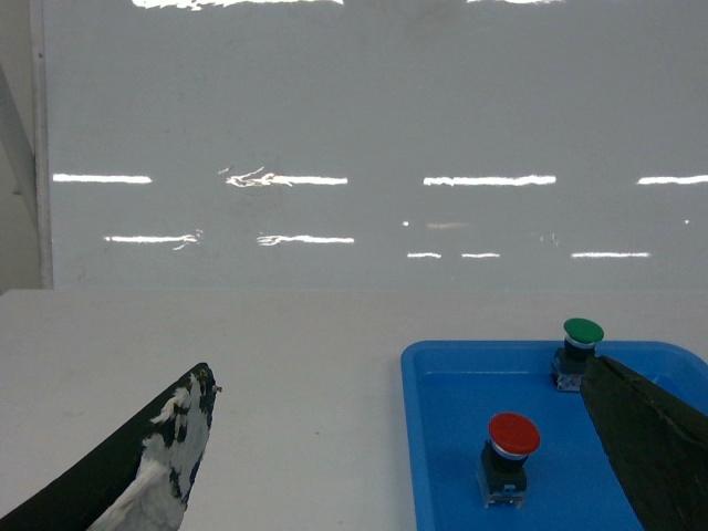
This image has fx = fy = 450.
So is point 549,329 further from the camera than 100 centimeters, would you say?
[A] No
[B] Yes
A
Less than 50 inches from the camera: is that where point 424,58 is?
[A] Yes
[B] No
A
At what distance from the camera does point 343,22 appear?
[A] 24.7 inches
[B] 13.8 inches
A
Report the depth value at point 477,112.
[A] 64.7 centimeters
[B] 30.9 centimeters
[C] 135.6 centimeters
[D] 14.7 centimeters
A
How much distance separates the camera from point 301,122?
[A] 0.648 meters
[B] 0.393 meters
A
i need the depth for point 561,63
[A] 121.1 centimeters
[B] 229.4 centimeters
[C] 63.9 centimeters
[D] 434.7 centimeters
C
